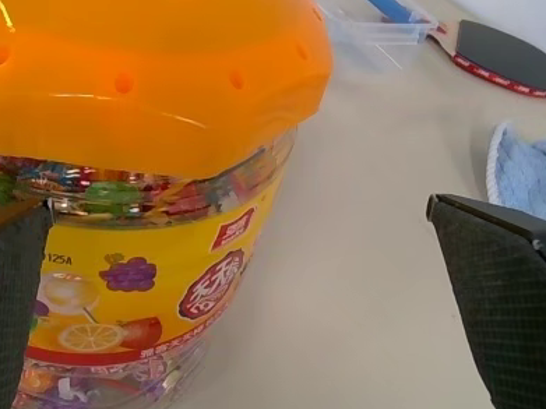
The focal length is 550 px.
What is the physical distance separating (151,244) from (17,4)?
0.073 meters

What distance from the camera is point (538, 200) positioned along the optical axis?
45.4cm

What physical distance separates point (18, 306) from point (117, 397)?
0.555ft

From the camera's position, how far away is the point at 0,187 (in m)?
0.136

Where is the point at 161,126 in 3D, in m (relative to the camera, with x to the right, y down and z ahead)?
(-0.026, -0.018, 0.124)

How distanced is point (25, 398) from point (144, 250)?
124mm

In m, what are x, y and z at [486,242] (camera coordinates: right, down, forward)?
(0.033, 0.006, 0.088)

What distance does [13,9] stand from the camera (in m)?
0.115

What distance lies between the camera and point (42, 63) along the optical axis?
0.371 ft

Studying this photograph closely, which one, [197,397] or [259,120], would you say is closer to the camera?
[259,120]

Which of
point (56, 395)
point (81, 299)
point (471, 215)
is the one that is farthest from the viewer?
point (56, 395)

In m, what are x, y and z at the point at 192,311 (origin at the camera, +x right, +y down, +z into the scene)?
(-0.030, 0.039, 0.201)

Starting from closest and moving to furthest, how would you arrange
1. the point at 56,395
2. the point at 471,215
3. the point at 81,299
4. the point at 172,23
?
the point at 471,215 → the point at 172,23 → the point at 81,299 → the point at 56,395

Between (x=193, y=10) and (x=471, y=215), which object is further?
(x=193, y=10)

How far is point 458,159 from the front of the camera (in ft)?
1.609

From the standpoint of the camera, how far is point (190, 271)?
17.9 cm

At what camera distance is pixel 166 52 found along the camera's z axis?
0.124m

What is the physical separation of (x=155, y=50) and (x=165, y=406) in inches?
7.79

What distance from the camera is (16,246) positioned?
0.082 meters

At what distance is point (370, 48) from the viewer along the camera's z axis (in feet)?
1.721

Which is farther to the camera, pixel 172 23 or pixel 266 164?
pixel 266 164

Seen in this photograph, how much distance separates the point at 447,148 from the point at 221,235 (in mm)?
370

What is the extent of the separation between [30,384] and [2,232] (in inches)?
6.72
